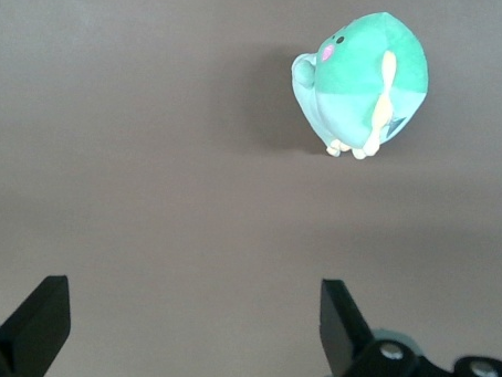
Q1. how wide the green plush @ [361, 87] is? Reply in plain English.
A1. I'd say 11 cm.

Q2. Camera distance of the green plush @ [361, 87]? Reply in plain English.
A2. I'd estimate 38 cm.

